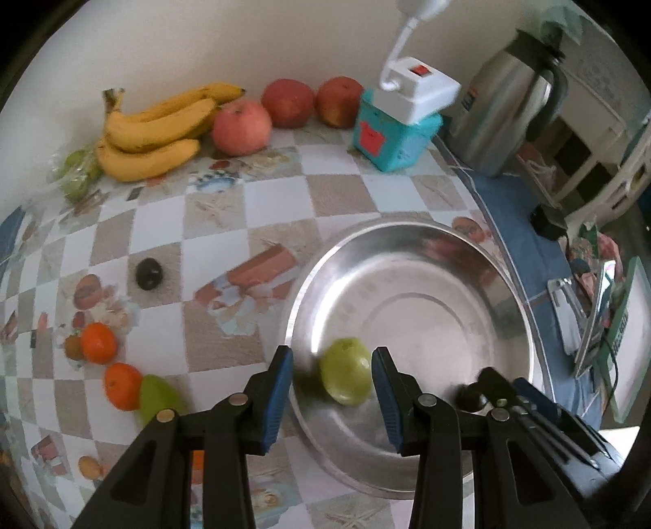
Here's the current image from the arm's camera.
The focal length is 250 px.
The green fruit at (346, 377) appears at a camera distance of 16 cm.
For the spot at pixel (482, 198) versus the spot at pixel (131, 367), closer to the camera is the spot at pixel (131, 367).
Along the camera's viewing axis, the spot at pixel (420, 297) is 22 cm out.
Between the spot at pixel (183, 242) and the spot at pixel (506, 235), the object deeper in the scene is the spot at pixel (506, 235).
